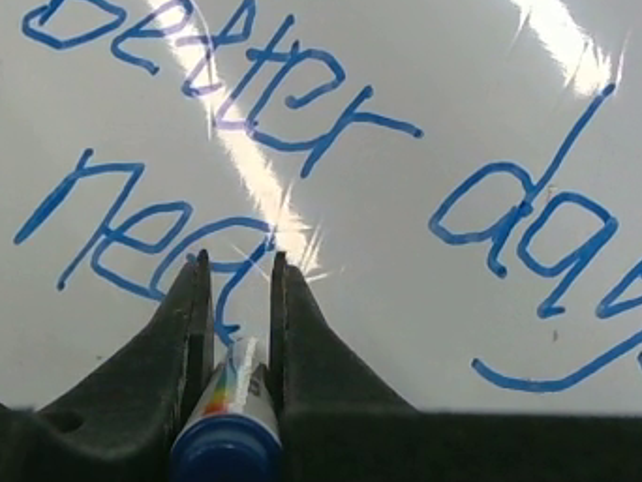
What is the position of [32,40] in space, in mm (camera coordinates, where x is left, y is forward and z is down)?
(88, 217, -62)

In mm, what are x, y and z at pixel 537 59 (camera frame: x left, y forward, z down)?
(-58, 196, -49)

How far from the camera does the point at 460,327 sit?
19.0cm

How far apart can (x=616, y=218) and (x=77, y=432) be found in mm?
158

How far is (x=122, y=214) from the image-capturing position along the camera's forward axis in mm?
206

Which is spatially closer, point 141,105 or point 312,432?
point 312,432

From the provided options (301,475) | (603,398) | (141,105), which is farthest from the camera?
(141,105)

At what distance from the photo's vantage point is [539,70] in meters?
0.196

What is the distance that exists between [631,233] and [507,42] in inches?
2.32

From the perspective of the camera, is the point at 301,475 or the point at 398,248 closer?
the point at 301,475

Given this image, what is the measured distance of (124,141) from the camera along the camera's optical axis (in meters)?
0.209

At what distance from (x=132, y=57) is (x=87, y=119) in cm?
2.3

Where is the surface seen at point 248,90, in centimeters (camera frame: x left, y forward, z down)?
(2.1, 20.6, -4.3)

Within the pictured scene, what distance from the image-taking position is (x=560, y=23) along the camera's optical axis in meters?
0.196

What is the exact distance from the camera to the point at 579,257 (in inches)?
7.45

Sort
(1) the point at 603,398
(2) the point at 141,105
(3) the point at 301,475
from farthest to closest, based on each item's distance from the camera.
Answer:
(2) the point at 141,105, (1) the point at 603,398, (3) the point at 301,475

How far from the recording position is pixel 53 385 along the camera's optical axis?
0.663ft

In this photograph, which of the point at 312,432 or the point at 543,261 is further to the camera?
the point at 543,261

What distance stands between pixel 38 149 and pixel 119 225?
3.5 cm

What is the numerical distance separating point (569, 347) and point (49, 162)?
0.151 m

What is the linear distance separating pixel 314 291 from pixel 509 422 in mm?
161

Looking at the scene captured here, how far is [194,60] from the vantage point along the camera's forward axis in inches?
8.23

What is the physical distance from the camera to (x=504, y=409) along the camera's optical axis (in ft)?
0.638
